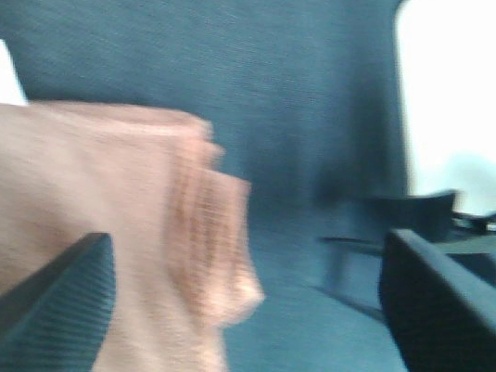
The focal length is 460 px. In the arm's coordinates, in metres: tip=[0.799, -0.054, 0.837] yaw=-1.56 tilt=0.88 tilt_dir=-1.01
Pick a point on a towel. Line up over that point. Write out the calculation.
Towel: pixel (48, 173)
Spot straight below the gripper: (75, 227)
Gap right in the picture ≈ -0.011 m
Gap up in the picture ≈ 0.022 m
Picture right, in the arm's axes = (cos(yaw), sin(yaw)) = (cos(-1.56), sin(-1.56)) = (0.011, -1.000)
Picture up, in the arm's axes = (-sin(yaw), cos(yaw)) = (1.000, 0.011)
Move = gap right * picture right + gap up * picture up = -0.011 * (0.011, -1.000) + 0.022 * (1.000, 0.011) = (0.022, 0.011) m
Goal = tip + move = (0.799, -0.054) + (0.022, 0.011) = (0.821, -0.043) m
Distance to move = sqrt(0.022^2 + 0.011^2) = 0.025 m
Lined up before moving (within 0.02 m)? 0.025 >= 0.02, so no
